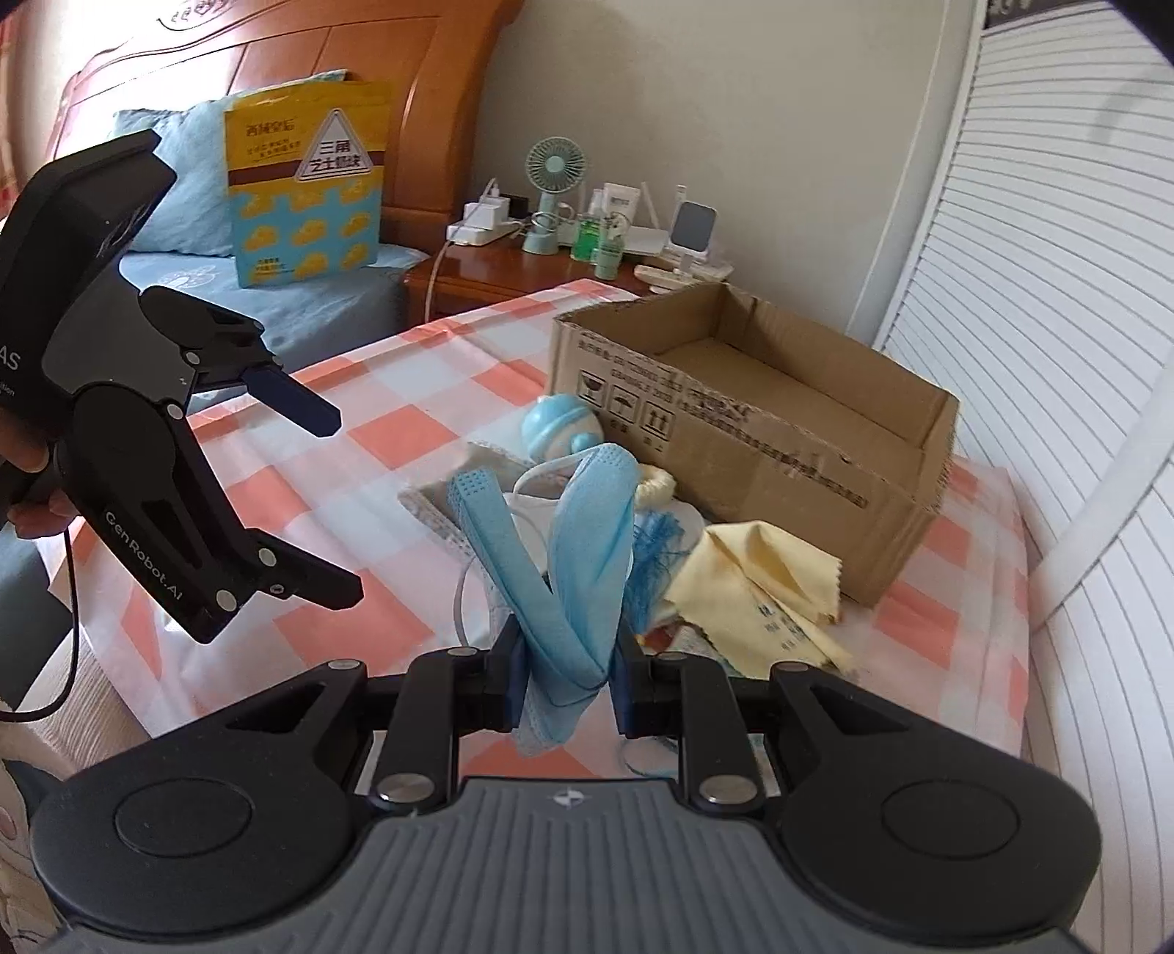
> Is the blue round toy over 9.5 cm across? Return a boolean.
false
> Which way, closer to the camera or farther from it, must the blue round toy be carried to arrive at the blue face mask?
closer
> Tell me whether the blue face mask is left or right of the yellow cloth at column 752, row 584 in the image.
left
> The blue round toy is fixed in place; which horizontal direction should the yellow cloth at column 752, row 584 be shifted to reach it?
left
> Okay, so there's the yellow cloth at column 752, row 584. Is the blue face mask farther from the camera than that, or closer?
closer
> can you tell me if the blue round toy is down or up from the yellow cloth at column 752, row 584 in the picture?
up
